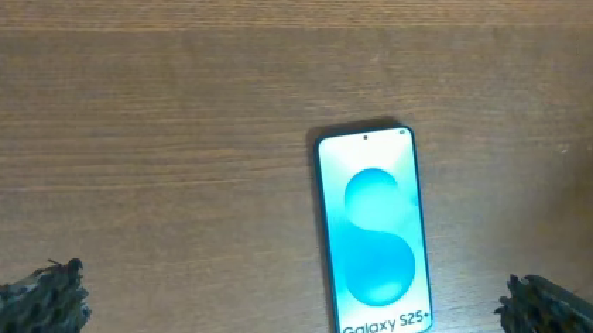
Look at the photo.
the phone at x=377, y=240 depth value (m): 0.335
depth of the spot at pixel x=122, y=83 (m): 0.299
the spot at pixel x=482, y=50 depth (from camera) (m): 0.357
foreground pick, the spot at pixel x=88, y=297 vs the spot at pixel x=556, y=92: spot at pixel x=88, y=297
